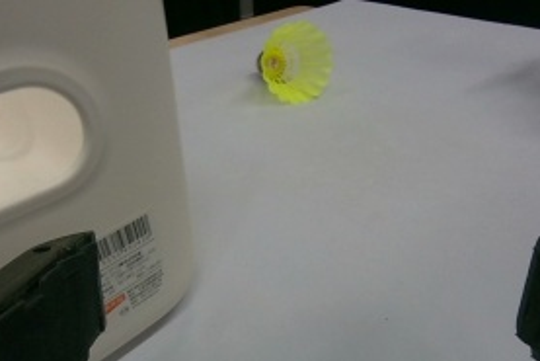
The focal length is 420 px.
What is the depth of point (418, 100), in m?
0.36
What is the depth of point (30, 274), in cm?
7.1
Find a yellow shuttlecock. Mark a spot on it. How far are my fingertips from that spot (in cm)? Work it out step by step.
Where the fingertips would meet: pixel (307, 262), depth ≈ 11.4 cm
Yellow shuttlecock: pixel (295, 59), depth ≈ 36.5 cm
Ahead = object depth − fingertip depth = 36.5 − 11.4 = 25.1 cm
Right of the fingertips ≈ 1.1 cm
Down from the fingertips ≈ -15.9 cm
Distance = √(ahead² + right² + down²) = √(25.1² + 1.1² + (-15.9)²) = 29.7 cm
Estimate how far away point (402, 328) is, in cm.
18.4
